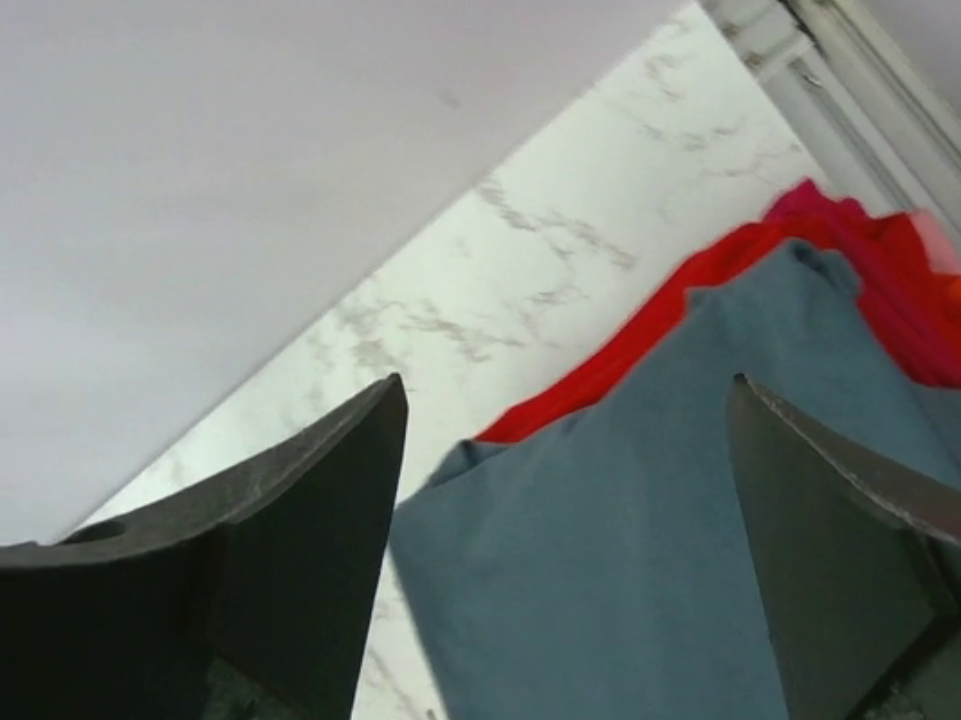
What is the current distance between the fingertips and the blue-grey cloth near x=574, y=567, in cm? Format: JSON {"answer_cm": 17}
